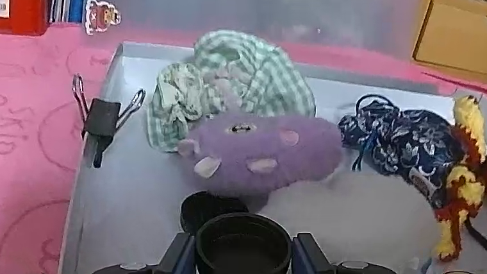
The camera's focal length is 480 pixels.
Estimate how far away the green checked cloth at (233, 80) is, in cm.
27.3
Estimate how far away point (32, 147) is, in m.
0.25
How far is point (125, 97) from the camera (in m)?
0.30
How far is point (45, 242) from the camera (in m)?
0.19
